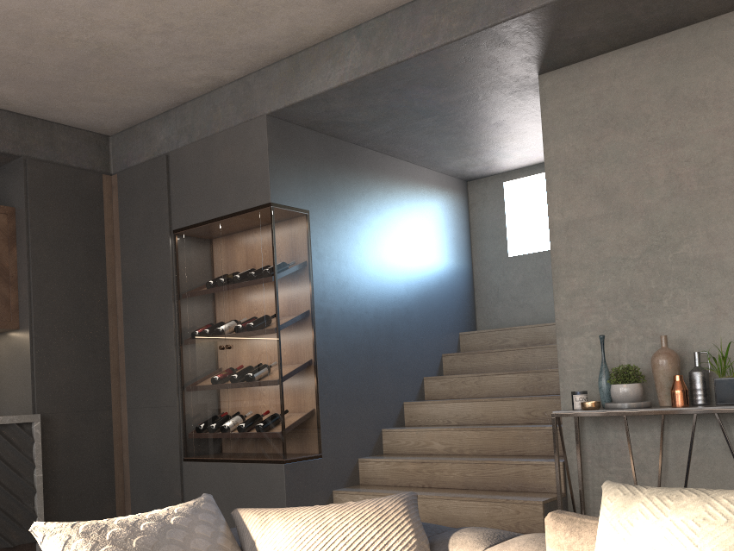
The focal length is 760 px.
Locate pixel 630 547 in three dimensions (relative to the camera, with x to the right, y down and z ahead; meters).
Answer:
(0.51, 0.52, 1.41)

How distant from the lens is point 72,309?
5517 millimetres

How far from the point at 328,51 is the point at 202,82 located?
1.00m

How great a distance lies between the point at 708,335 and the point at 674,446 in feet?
1.94

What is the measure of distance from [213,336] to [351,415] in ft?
3.52

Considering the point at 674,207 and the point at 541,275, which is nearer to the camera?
the point at 674,207

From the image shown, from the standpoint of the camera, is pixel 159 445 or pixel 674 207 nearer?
pixel 674 207

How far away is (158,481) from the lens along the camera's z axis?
534cm

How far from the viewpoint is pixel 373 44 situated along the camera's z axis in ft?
14.4

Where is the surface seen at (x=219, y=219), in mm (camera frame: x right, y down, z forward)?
(-986, -369, 5147)

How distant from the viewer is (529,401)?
498 cm

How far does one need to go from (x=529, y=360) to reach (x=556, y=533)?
4.07 m

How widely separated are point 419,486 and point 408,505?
2.91m

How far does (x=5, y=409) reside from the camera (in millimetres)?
5415

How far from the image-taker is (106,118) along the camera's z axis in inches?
223

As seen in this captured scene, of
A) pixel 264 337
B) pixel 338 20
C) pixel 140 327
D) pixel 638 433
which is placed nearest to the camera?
pixel 638 433

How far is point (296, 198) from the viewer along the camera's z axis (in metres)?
5.03

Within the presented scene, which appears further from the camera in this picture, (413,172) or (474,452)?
(413,172)

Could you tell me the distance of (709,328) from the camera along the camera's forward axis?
3.82 m

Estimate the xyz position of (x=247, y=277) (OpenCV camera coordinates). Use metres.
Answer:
(-0.77, 0.01, 4.94)

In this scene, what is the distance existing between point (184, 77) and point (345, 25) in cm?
120

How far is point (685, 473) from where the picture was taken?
3.82m

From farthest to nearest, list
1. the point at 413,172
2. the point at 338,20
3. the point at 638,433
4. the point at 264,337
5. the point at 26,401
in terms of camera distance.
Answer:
1. the point at 413,172
2. the point at 26,401
3. the point at 264,337
4. the point at 338,20
5. the point at 638,433
